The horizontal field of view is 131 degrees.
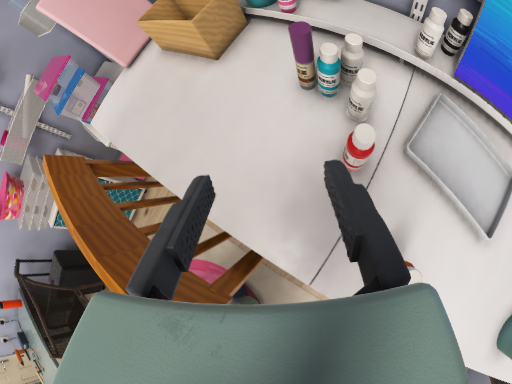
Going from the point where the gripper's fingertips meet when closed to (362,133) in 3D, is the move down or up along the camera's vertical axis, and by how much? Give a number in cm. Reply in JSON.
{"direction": "up", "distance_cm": 5.1}

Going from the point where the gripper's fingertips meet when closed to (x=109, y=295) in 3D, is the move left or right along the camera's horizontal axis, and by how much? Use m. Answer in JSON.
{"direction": "left", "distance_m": 0.045}

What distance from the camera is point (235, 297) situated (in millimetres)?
1080

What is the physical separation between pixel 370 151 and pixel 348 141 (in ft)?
0.091

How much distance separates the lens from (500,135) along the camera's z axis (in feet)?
0.736

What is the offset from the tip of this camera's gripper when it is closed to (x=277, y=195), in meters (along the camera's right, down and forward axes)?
(0.024, 0.015, 0.189)

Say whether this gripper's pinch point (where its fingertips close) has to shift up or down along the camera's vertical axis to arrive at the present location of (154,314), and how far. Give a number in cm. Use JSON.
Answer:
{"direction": "down", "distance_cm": 3.6}

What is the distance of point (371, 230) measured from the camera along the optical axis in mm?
70

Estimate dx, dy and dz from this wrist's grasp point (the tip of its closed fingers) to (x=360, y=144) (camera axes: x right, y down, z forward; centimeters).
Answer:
(10.2, -3.9, 7.8)

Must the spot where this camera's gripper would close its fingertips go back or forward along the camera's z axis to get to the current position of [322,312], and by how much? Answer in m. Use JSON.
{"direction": "back", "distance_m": 0.098}

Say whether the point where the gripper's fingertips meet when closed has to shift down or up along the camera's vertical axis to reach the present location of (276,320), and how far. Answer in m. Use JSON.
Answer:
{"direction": "down", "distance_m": 0.034}

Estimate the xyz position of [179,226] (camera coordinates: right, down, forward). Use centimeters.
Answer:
(-3.3, 1.5, 9.2)

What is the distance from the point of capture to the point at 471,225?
8.93 inches

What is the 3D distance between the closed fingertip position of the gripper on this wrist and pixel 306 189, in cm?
19.0

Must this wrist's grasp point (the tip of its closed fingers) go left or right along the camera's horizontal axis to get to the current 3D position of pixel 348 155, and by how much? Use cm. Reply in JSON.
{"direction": "right", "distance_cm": 10.5}

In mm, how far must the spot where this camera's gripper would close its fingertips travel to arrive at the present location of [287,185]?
191

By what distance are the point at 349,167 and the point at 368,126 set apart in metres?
0.086

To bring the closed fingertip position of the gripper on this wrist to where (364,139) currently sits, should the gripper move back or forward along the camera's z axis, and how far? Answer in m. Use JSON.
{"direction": "forward", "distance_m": 0.073}

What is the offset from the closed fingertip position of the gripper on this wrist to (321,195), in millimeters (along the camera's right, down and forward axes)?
(85, 15, 172)
